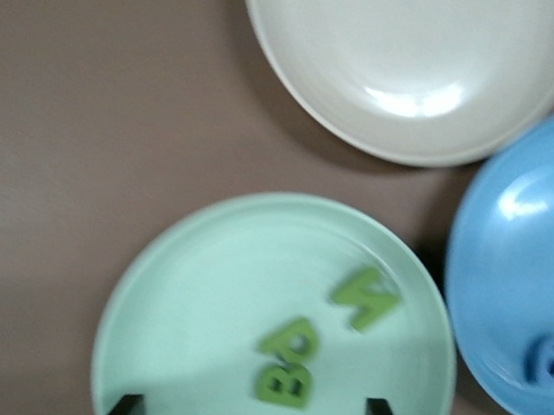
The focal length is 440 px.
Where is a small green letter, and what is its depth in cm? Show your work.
Pixel: (373, 303)
Opposite edges: (350, 278), (380, 318)
Span in the image = √((380 - 350)² + (318 - 278)²) = 50 px
Real span ≈ 3.0 cm
Distance = focal length · real span / span in the image = 440 · 3.0 / 50 = 26.4 cm
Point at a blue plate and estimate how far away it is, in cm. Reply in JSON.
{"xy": [544, 273], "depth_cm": 28.4}
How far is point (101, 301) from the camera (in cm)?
24.7
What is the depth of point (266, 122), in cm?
25.4
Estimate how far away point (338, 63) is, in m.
0.252
